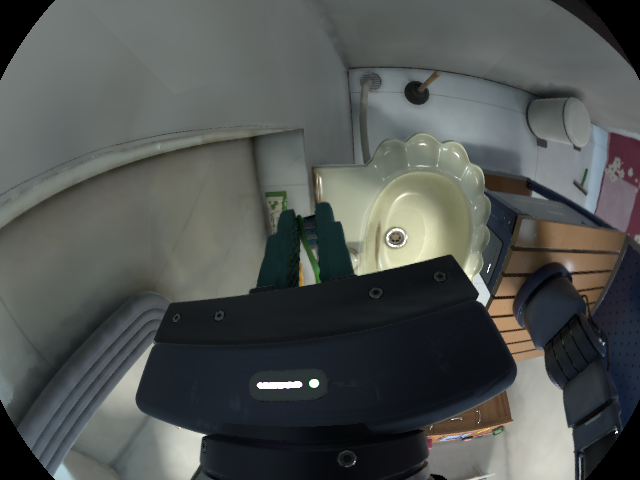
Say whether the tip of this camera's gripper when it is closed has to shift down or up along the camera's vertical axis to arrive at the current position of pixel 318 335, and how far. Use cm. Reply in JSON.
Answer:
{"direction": "down", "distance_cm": 4.0}

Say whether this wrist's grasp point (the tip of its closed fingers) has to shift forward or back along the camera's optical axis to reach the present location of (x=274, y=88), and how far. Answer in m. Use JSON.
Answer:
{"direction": "forward", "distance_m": 0.074}

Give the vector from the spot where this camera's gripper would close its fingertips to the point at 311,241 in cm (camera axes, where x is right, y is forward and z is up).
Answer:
(0.3, 0.1, -1.7)

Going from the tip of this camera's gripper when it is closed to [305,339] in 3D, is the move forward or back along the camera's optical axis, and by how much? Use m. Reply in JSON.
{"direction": "back", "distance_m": 0.099}

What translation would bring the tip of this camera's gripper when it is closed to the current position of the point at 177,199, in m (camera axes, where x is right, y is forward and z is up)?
(-0.166, 0.070, 0.034)

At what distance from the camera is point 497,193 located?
553 millimetres

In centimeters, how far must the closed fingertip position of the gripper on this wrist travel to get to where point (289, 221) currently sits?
2.2

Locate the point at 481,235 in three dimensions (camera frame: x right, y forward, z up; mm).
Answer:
(350, 376, 10)

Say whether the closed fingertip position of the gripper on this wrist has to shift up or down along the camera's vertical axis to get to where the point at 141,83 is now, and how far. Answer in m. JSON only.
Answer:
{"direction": "up", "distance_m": 0.075}

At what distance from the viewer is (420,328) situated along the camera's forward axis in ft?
0.15

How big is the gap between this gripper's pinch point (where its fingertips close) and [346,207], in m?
0.28

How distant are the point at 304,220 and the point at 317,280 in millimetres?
55

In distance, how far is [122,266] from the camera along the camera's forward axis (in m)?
0.15

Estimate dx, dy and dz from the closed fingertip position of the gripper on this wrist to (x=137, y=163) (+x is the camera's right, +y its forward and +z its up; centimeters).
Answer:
(-18.2, 0.6, 6.4)

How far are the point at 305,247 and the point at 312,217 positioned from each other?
0.074 feet

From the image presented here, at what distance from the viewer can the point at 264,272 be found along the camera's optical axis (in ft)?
0.32

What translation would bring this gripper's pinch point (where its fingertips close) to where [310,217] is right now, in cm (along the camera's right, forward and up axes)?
(0.2, -0.3, 0.0)

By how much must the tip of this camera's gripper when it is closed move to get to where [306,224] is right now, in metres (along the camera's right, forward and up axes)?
(0.000, -0.006, -0.005)

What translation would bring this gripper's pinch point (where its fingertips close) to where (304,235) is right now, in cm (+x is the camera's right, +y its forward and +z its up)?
(-0.2, -0.4, -1.2)
